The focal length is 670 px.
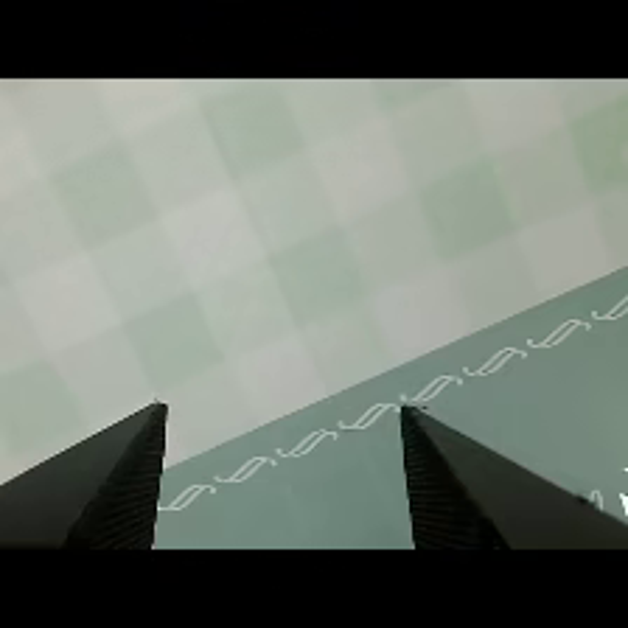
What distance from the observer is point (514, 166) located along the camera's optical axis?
323mm

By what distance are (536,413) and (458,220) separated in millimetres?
109

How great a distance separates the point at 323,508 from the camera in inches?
13.87

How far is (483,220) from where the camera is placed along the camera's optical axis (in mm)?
328

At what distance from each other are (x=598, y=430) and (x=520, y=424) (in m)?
0.04

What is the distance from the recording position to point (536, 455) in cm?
35.2

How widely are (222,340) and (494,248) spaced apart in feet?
0.46

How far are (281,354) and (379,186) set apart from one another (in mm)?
95

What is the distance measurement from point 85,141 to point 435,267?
0.18m

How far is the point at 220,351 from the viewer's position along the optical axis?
33.4 cm

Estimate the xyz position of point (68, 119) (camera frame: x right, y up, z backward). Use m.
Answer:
(-0.103, 0.095, -0.311)

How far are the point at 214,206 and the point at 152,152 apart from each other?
1.48 inches

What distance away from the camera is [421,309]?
0.34m

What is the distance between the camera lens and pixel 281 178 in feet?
1.05

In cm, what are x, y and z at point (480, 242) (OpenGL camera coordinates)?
(9.2, 4.0, -33.0)

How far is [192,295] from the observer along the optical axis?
1.077ft

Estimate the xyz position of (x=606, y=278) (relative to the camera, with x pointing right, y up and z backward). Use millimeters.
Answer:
(157, 23, -336)

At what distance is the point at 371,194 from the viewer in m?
0.32
